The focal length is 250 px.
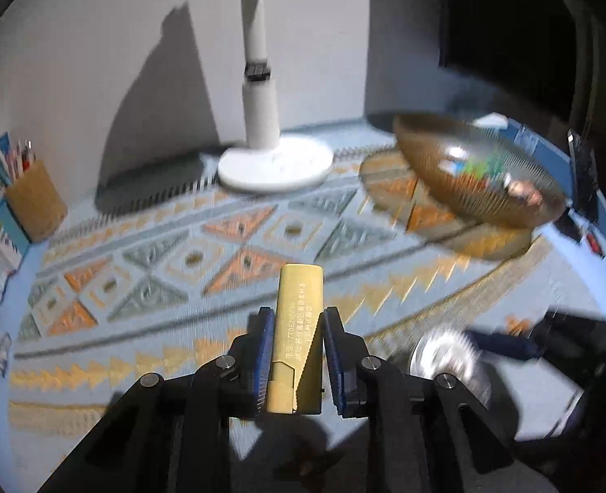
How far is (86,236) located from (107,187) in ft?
0.400

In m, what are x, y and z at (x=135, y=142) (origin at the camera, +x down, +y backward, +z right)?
(-0.168, -0.313, -0.268)

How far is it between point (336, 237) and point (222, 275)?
0.109m

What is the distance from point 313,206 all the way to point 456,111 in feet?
1.556

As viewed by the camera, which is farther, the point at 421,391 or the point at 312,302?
the point at 312,302

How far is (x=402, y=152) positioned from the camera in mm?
254

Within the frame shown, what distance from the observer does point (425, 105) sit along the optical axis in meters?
0.444

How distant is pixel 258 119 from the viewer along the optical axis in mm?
301

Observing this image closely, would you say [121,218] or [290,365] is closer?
[290,365]

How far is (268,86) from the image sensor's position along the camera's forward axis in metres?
0.273

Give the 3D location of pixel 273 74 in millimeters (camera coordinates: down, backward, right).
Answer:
(-267, -325, -43)

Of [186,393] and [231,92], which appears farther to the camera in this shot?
[231,92]

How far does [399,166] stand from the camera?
13.22 inches

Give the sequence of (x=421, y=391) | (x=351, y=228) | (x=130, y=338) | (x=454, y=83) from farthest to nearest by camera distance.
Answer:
1. (x=454, y=83)
2. (x=351, y=228)
3. (x=130, y=338)
4. (x=421, y=391)

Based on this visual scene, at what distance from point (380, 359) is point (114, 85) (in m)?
0.442

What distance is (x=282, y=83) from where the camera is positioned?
339 millimetres

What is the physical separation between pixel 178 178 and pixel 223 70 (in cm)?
17.9

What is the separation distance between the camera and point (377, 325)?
17.1 centimetres

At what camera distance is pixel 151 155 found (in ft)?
1.117

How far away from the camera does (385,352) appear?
0.509 feet

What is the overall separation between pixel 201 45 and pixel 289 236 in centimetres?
31.1

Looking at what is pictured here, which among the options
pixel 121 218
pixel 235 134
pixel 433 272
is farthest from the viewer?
pixel 235 134

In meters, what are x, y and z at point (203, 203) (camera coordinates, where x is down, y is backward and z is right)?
(-0.051, -0.281, -0.119)
